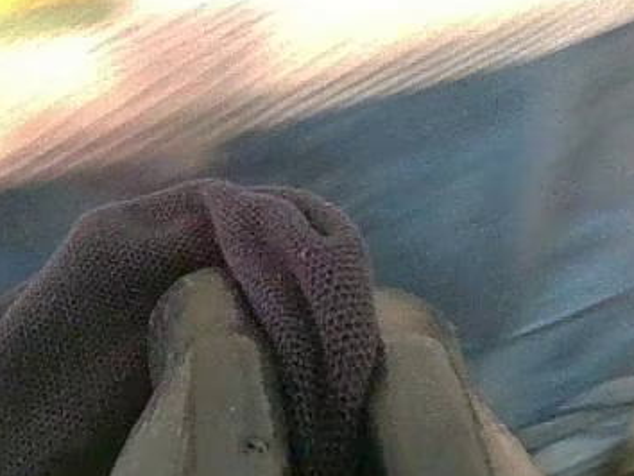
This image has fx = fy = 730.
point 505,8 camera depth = 266 millimeters
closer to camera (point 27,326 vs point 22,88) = point 27,326
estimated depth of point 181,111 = 242 millimeters
